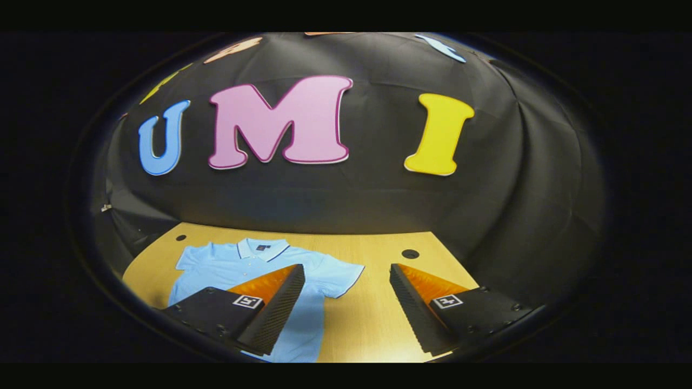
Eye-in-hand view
> What is the distance between point (230, 252) and the table at (378, 324), measured point to point? A rough figure will do.
about 496 mm
> If you stretched a string from the shirt at (227, 262) straight to point (263, 126), how long would it be? A rough figure will do.
about 447 mm
> Between the shirt at (227, 262) and the table at (378, 324), what's closest to the camera?
the table
> distance from camera to point (263, 126)? A rough figure will do.
about 290 mm
> Please compare point (477, 217) and point (454, 166) and say which is nearer to the camera.
point (454, 166)
> Find the depth of point (330, 265). A rough figure will do.
about 422 mm
